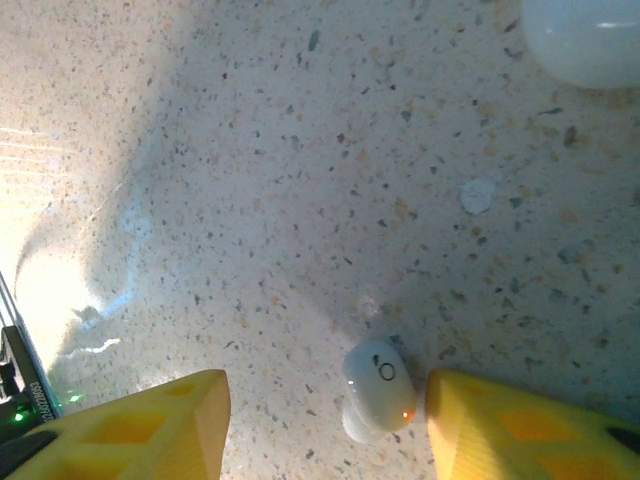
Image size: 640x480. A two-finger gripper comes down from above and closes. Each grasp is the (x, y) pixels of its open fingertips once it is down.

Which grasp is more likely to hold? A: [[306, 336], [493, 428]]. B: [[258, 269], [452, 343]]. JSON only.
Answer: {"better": "A", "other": "slips"}

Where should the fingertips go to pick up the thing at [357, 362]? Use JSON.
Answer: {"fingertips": [[321, 364], [461, 429]]}

